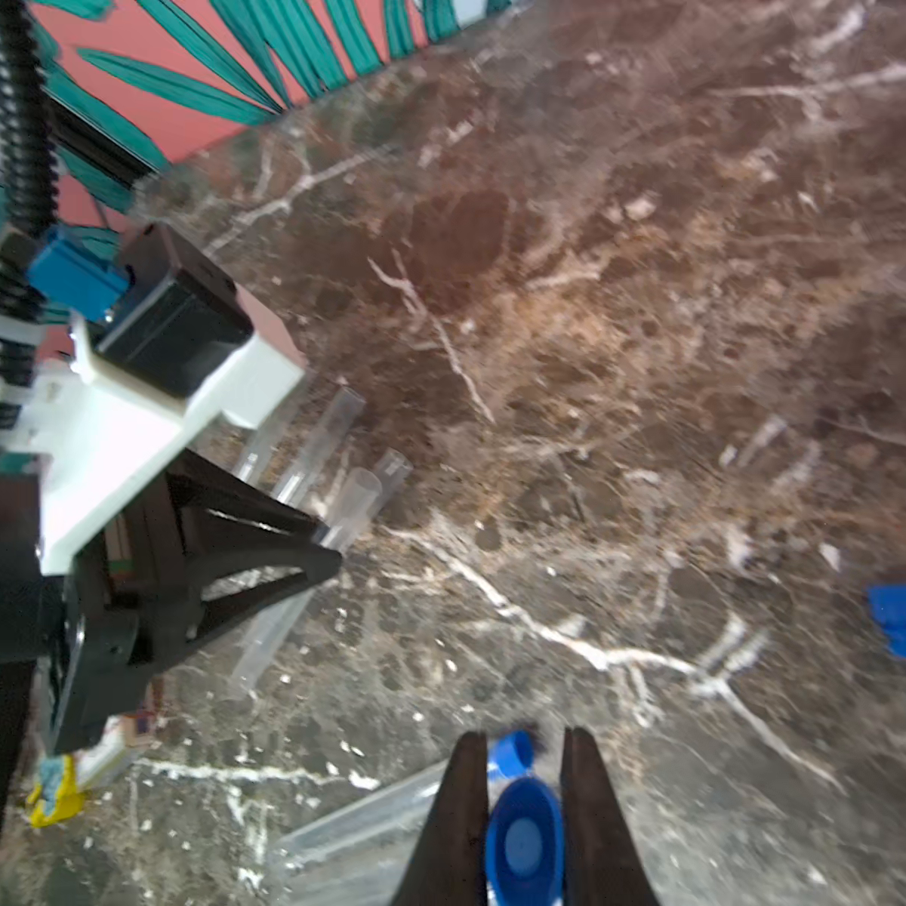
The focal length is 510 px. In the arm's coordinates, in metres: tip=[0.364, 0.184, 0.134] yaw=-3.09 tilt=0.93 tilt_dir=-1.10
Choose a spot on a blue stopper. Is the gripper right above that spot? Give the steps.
Blue stopper: pixel (523, 844)
Going straight down, the gripper lands at: (669, 712)
Gap right in the picture ≈ 0.009 m (measured parallel to the ground, though from here the point appears left of the landing spot)
Gap up in the picture ≈ -0.008 m
Picture right, in the arm's axes = (cos(yaw), sin(yaw)) = (cos(-3.09), sin(-3.09)) = (-0.999, -0.052)
Picture up, in the arm's axes = (-sin(yaw), cos(yaw)) = (0.052, -0.999)
Move = gap right * picture right + gap up * picture up = 0.009 * (-0.999, -0.052) + (-0.008) * (0.052, -0.999) = (-0.009, 0.008) m
New position = tip + move = (0.364, 0.184) + (-0.009, 0.008) = (0.355, 0.192) m
Length of the move = sqrt((-0.009)^2 + 0.008^2) = 0.012 m
Lined up (within 0.02 m)? 0.012 < 0.02, so yes
